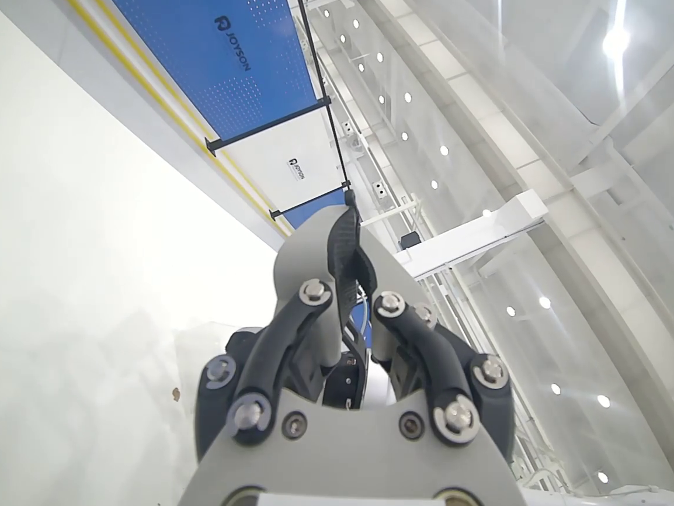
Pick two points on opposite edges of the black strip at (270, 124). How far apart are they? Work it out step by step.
Actual size ~ 118.3 cm
Edges: (207, 147), (329, 103)
Size in pixels = sqrt((329 - 207)**2 + (147 - 103)**2) = 130 px
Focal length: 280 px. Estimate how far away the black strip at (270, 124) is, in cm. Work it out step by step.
Distance = focal length * actual size / size in pixels = 280 * 118.3 / 130 = 254.8 cm
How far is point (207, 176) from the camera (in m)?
2.352
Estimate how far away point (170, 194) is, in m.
0.425
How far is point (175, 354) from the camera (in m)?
0.309
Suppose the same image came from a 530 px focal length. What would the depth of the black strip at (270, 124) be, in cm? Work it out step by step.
Distance = focal length * actual size / size in pixels = 530 * 118.3 / 130 = 482.3 cm
